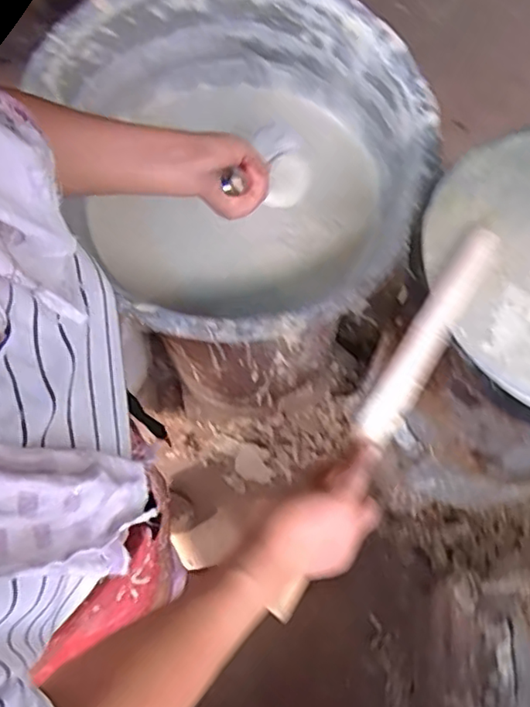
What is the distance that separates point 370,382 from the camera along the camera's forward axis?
100.3 centimetres

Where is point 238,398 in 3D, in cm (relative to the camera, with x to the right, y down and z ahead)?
(-5.2, 9.0, 117.7)

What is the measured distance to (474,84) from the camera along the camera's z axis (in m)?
1.875

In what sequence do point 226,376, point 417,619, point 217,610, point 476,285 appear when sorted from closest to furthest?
point 217,610 → point 476,285 → point 226,376 → point 417,619

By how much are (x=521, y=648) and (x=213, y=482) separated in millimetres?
772

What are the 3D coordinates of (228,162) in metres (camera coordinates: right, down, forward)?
(-0.032, -0.170, 0.529)

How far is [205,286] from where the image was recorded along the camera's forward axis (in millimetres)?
867

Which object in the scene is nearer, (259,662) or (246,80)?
(246,80)

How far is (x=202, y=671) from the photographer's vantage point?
378 mm

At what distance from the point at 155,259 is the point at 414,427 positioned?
44.5 cm

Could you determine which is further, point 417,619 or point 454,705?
point 417,619

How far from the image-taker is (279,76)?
3.227ft

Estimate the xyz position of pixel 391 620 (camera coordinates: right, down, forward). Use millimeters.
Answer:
(269, 565, 1213)

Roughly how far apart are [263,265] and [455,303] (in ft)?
1.140

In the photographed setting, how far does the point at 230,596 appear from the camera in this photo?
0.415 metres

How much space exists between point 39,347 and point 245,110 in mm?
780

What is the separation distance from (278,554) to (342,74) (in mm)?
764

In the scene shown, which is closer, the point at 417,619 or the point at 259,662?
the point at 417,619

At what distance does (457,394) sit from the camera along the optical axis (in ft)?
1.979

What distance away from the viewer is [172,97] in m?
0.961

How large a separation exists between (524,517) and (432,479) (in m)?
0.511

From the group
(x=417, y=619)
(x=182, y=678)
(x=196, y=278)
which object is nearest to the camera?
(x=182, y=678)

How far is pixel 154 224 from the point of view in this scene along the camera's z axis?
2.868 ft
